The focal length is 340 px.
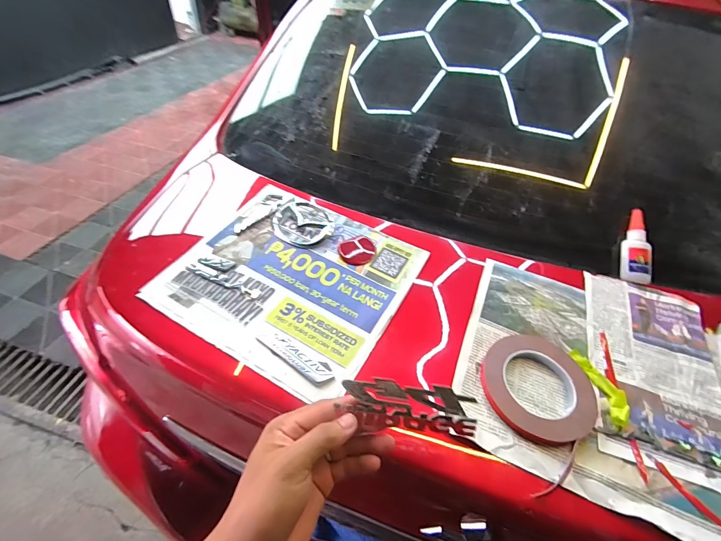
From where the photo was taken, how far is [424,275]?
495 mm

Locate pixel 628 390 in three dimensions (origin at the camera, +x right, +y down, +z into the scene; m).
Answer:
(0.327, 0.146, 0.409)

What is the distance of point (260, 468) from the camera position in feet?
0.85

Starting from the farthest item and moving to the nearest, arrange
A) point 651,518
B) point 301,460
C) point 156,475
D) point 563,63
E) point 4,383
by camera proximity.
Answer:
point 4,383 > point 156,475 > point 563,63 > point 651,518 > point 301,460

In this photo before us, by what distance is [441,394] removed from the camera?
30.3 cm

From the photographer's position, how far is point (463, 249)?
525mm

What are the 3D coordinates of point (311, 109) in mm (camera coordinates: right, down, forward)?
(-100, -331, 690)

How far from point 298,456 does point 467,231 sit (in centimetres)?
44.3

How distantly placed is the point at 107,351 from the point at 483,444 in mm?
576

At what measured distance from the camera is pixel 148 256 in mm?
518

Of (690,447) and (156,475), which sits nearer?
(690,447)

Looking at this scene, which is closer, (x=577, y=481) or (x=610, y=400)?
(x=577, y=481)

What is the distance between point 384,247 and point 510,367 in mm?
243

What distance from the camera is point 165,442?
0.60 meters

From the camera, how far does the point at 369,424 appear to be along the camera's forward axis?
29.7cm

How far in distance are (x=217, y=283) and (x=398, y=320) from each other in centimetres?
26.0

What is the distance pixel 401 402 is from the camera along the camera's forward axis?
30.0 centimetres

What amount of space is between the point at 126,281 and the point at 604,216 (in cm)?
74.6

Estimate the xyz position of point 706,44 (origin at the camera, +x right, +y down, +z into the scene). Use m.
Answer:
(0.685, -0.448, 0.664)

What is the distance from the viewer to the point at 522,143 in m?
0.60

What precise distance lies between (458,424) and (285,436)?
0.513ft

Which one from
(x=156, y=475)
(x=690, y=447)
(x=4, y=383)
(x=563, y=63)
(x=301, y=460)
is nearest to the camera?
(x=301, y=460)
